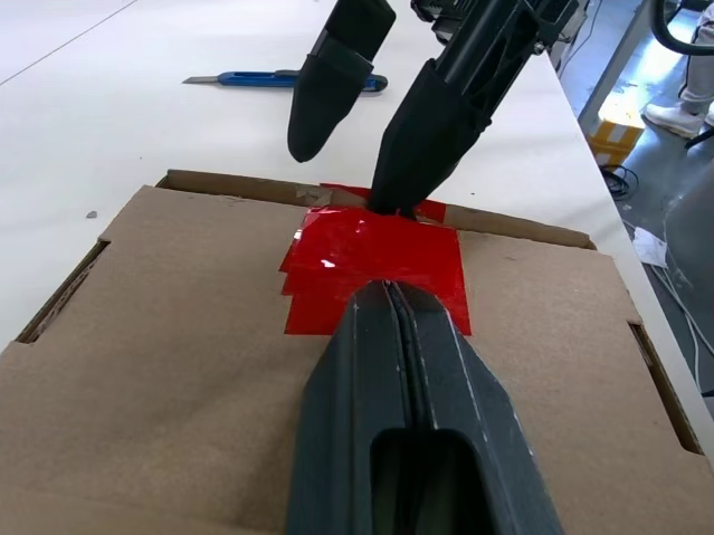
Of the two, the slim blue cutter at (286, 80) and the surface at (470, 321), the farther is the slim blue cutter at (286, 80).
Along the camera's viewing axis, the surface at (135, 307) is 10.4 centimetres out.
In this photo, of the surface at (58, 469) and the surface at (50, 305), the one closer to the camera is the surface at (58, 469).
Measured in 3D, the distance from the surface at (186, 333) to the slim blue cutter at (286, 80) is 27.7 centimetres.
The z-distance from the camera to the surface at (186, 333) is 10.0 centimetres.
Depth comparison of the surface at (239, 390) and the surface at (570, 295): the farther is the surface at (570, 295).
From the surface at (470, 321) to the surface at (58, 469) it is 9.0 centimetres.
